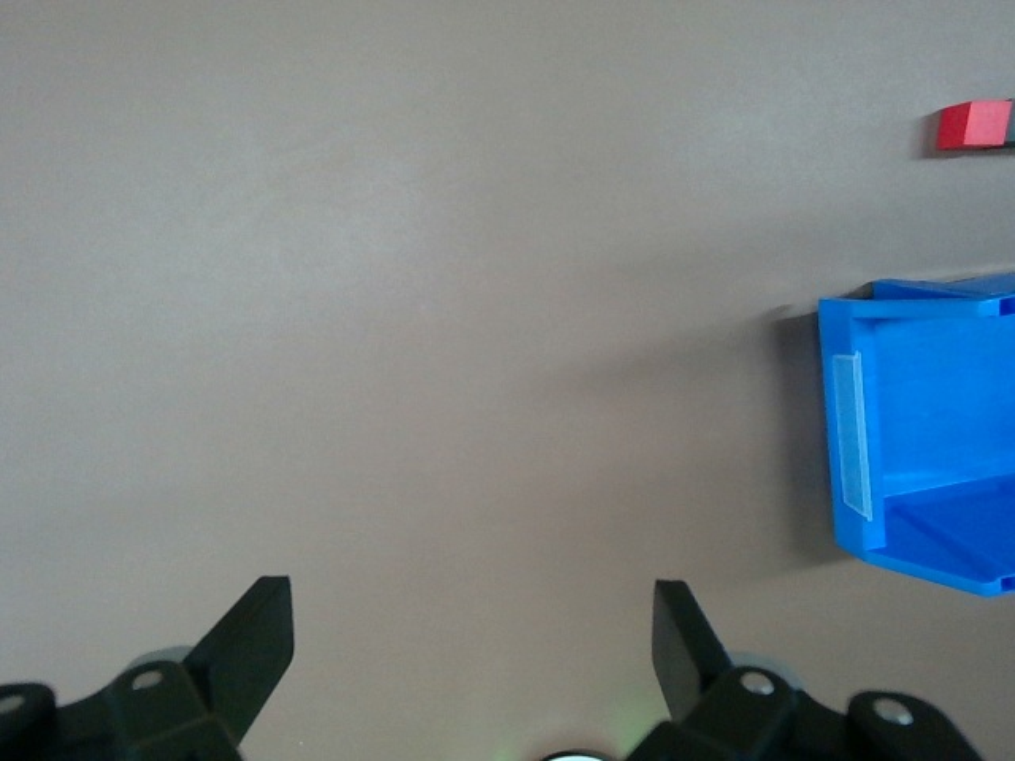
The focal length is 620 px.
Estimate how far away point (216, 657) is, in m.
0.115
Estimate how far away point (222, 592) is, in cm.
62.8
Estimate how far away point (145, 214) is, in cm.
54.7
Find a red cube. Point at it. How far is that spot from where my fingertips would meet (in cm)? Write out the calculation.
Where the fingertips would meet: pixel (473, 619), depth: about 16.4 cm
Red cube: pixel (977, 122), depth: about 52.5 cm
Forward = object depth - fingertip depth = 52.5 - 16.4 = 36.1 cm
Right of the fingertips: about 41.1 cm
Down from the fingertips: about -29.0 cm
Total distance = sqrt(forward^2 + right^2 + down^2) = sqrt(36.1^2 + 41.1^2 + (-29.0)^2) = 61.9 cm
